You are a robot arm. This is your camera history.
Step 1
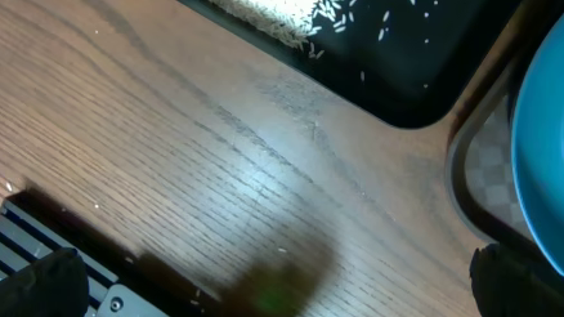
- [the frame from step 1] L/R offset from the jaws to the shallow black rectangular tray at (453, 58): Right: 11 cm
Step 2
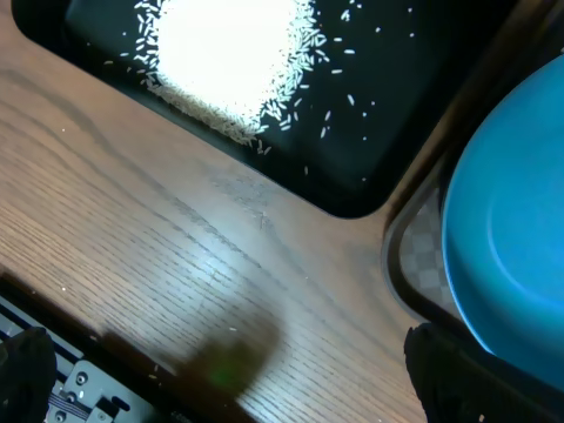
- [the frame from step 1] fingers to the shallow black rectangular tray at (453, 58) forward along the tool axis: 17 cm
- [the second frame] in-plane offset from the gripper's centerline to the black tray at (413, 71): Right: 12 cm and up: 5 cm
